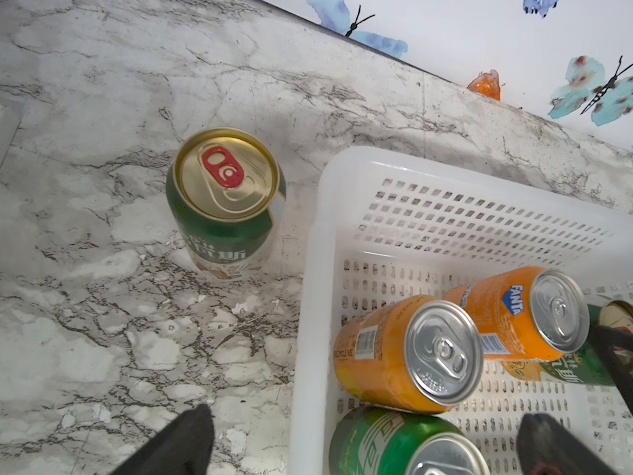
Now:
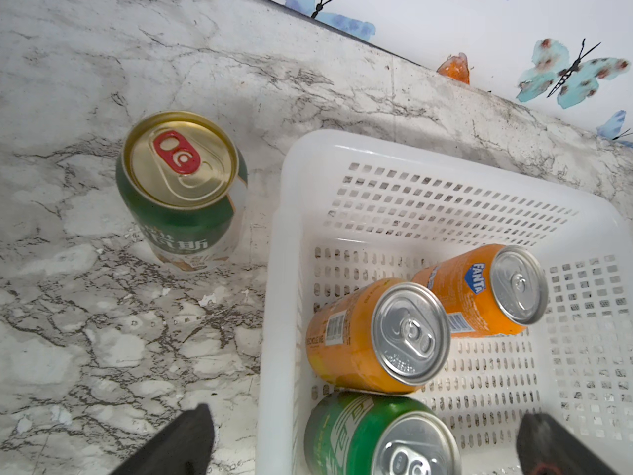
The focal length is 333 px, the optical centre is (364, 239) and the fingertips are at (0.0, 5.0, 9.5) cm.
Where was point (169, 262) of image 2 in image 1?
[207, 270]
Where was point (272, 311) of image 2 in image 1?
[307, 322]
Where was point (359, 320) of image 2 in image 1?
[391, 336]
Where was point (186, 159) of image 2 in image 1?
[231, 173]
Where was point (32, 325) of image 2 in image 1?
[79, 325]
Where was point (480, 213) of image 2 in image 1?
[511, 231]
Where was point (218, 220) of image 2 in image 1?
[257, 232]
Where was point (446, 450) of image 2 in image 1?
out of view
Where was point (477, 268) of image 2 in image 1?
[516, 289]
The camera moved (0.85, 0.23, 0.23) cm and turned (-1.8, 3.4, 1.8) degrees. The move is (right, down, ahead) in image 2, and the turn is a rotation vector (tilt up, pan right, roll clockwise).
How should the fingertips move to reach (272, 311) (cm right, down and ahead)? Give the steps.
Same point in image 1: (307, 322)
Lens distortion: small
Without the rotation = (307, 322) rotated by (1.8, -3.4, -1.8) degrees = (289, 314)
Disparity in x = 289 - 272 = 17 px
Pixels from centre = 289 - 364 = -75 px
Depth = (focal length * move right - pixels from centre * move ahead) / disparity = (333 * 0.85 - (-75) * 0.23) / 17 = (283.05 - (-17.25)) / 17 = 300.3 / 17 = 17.7 cm
Right of the camera: about -4.8 cm
Down from the camera: about 3.6 cm
From the fingertips = (right, down, depth) - fingertips = (-4.8, 3.6, 17.7) - (0.0, 5.0, 9.5) = (-4.8, -1.4, 8.2) cm
Between the fingers? no
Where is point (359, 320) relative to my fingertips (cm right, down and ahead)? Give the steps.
Same point in image 1: (391, 336)
Lens distortion: small
Without the rotation = (391, 336) rotated by (1.8, -3.4, -1.8) degrees = (374, 324)
Disparity in x = 374 - 359 = 15 px
Pixels from centre = 374 - 364 = 10 px
Depth = (focal length * move right - pixels from centre * move ahead) / disparity = (333 * 0.85 - 10 * 0.23) / 15 = (283.05 - 2.3) / 15 = 280.75 / 15 = 18.7 cm
Right of the camera: about -0.3 cm
Down from the camera: about 4.3 cm
From the fingertips = (right, down, depth) - fingertips = (-0.3, 4.3, 18.7) - (0.0, 5.0, 9.5) = (-0.3, -0.7, 9.2) cm
Between the fingers? no
